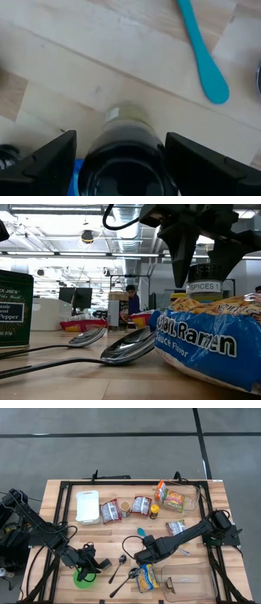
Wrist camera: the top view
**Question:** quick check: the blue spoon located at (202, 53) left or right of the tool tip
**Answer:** Right

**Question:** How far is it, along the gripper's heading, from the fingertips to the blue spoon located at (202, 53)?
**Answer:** Roughly 0.074 m

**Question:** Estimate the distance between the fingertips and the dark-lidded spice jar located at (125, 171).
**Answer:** Roughly 0.030 m

